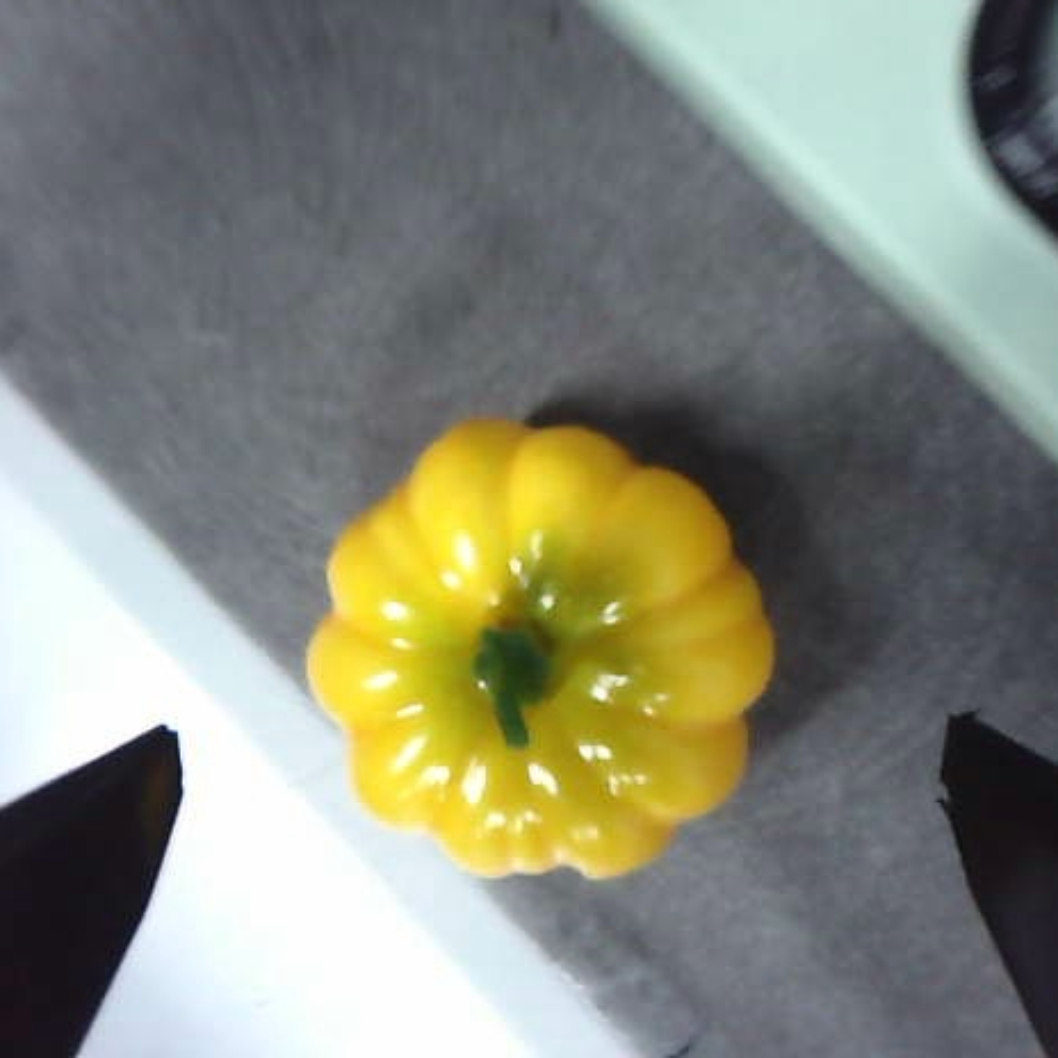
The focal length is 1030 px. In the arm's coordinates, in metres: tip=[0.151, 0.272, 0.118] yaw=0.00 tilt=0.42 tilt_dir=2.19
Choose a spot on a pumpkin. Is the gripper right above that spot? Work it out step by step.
Pumpkin: pixel (539, 644)
Where the gripper would land: (633, 683)
Error right in the image ≈ -0.015 m
Error up in the image ≈ 0.006 m
Image right, in the arm's axes = (cos(yaw), sin(yaw)) = (cos(0.00), sin(0.00)) = (1.000, 0.000)
Image up, in the arm's axes = (-sin(yaw), cos(yaw)) = (0.000, 1.000)
Move = error right × image right + error up × image up = -0.015 × (1.000, 0.000) + 0.006 × (0.000, 1.000) = (-0.015, 0.006) m
Target = tip + move = (0.151, 0.272) + (-0.015, 0.006) = (0.136, 0.278) m
Distance to move = √((-0.015)² + 0.006²) = 0.016 m
Lined up (within 0.02 m)? 0.016 < 0.02, so yes
